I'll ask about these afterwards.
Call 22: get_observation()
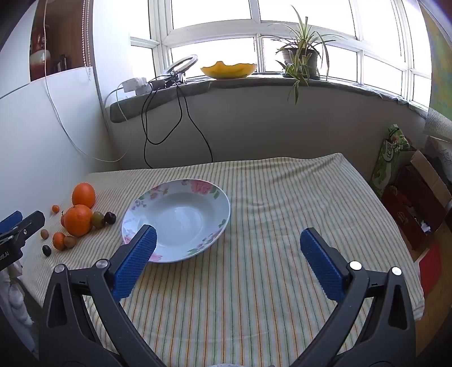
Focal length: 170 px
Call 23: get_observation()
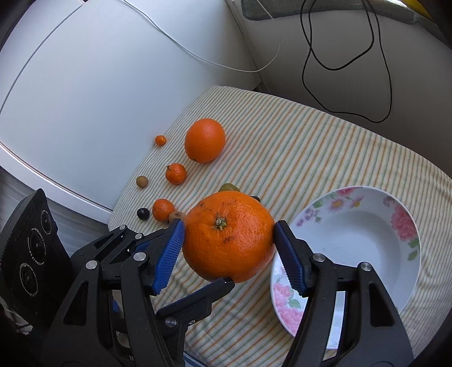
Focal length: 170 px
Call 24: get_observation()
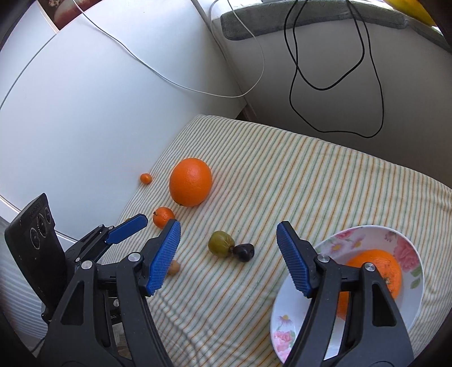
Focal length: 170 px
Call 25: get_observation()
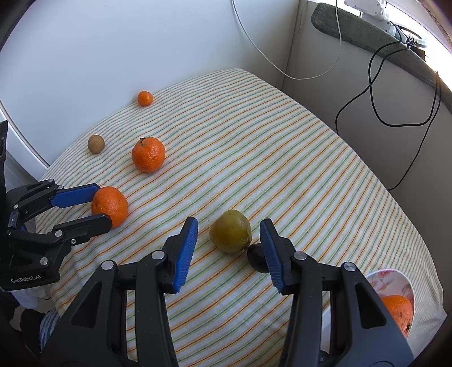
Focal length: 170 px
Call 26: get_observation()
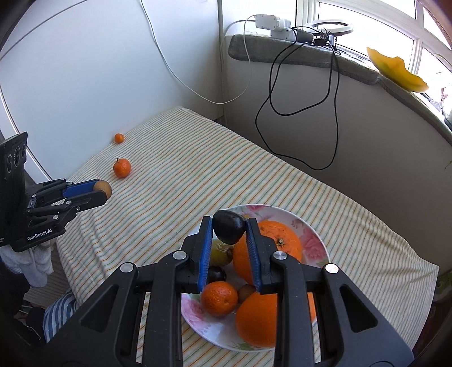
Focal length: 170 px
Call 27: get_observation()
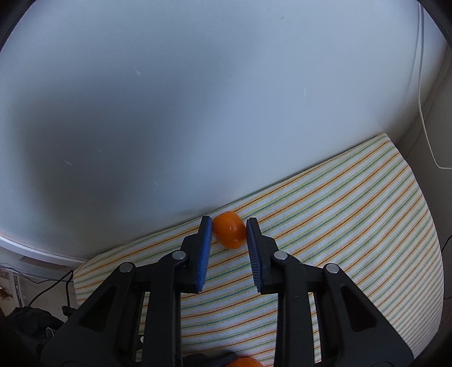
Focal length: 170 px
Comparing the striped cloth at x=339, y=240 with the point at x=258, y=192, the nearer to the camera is the striped cloth at x=339, y=240.
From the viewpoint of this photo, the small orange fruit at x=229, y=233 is 0.113 m away.
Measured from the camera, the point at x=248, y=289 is 0.098 m away.
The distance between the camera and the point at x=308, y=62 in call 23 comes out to 0.330 m.
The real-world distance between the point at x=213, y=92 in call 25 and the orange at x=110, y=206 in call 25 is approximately 0.221 m.
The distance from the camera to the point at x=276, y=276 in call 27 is 0.069 m.
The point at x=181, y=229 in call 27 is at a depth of 0.127 m.
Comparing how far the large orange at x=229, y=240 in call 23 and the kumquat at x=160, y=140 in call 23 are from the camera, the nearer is the large orange.
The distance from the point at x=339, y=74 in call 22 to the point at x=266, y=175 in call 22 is 1.336 m.
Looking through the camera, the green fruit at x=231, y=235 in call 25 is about 0.124 m away.
